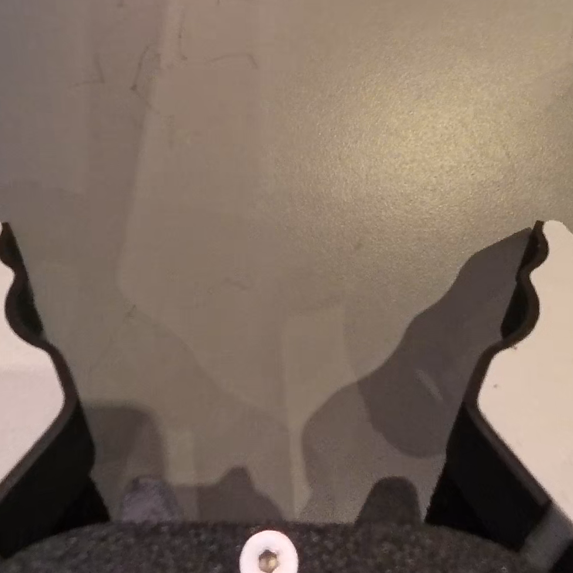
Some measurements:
How far does the camera sit from the point at (27, 572)? Tell me briefly.
=> Around 51 mm.
For this image, is the point at (99, 511) less than 200 mm away from the camera?
=> Yes.
Give an estimate of the distance between the point at (528, 181) and the point at (468, 163). Tell me briefly.
=> About 18 mm apart.
Work out how far the point at (468, 163) is from the camera's viewpoint. Answer in a sentence.
=> The depth is 134 mm.
From the camera, how far is the point at (528, 181)? Tell me briefly.
=> Around 134 mm.
Please report the distance between the lens and the point at (559, 155). Answer in a sentence.
=> Its depth is about 134 mm.
Distance of the point at (27, 572) relative to the point at (379, 65)? Tell me briefly.
=> 136 mm or so.
Are the camera and the point at (379, 65) separated by more than 80 mm?
=> Yes.
